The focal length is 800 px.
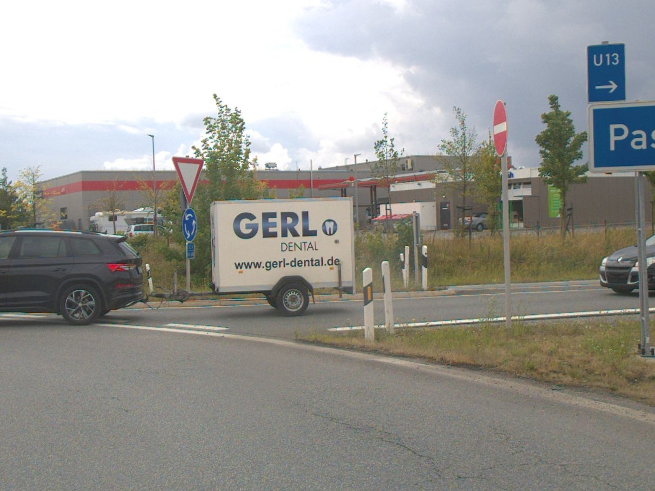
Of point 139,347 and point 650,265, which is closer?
point 139,347

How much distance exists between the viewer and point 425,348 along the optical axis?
9923 mm

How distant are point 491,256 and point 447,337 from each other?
21395mm

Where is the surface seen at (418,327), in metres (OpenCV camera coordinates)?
(1.33, 1.15, 11.88)

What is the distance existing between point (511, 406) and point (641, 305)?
26.7ft

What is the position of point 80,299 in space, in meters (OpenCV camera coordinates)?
(-4.37, 0.92, 14.06)

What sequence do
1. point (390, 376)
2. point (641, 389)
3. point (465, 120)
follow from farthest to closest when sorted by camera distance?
point (465, 120)
point (390, 376)
point (641, 389)

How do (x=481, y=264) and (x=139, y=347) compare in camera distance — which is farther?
(x=481, y=264)

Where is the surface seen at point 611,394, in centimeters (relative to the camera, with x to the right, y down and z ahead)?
(256, 128, 738)

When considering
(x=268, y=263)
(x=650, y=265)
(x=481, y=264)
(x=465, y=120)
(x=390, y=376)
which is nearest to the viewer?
(x=390, y=376)

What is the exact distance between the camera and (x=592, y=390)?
747 cm

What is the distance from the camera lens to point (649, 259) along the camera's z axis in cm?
1672

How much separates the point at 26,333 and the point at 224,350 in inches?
178

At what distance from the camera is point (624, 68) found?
9223mm

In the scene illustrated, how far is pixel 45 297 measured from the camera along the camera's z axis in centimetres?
1398

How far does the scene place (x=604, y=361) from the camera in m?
8.90

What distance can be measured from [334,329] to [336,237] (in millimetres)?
3117

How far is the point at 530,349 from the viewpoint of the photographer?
9.76m

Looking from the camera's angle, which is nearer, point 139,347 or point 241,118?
point 139,347

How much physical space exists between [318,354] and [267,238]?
5.18 m

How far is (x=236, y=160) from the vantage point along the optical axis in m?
33.0

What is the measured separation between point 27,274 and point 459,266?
743 inches

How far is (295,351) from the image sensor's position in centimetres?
1030
